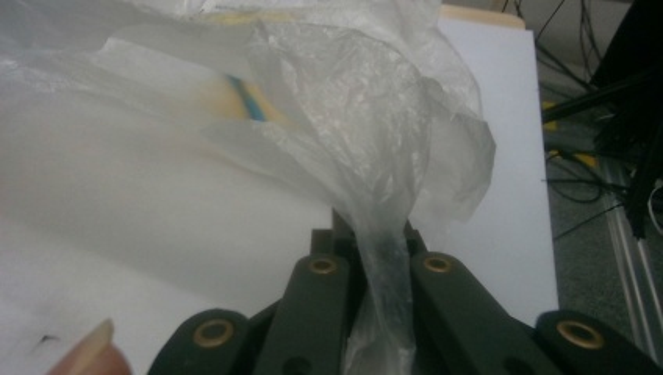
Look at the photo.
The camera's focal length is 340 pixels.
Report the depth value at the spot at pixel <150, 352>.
17.6 centimetres
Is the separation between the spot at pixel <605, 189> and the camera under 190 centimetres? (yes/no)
yes
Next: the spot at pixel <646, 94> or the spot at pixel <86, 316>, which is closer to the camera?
the spot at pixel <86, 316>
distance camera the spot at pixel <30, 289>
19.7 centimetres
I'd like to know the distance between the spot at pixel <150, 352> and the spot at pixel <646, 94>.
142.1 centimetres
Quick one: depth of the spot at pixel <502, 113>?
30.7 centimetres
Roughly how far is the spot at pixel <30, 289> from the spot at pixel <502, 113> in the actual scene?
37.1 centimetres
